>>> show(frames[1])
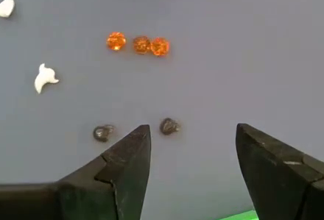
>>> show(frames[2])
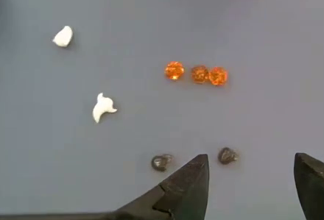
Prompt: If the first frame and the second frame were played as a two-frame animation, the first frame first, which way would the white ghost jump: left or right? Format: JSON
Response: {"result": "right"}

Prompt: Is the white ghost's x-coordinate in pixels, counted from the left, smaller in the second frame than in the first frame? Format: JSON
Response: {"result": "no"}

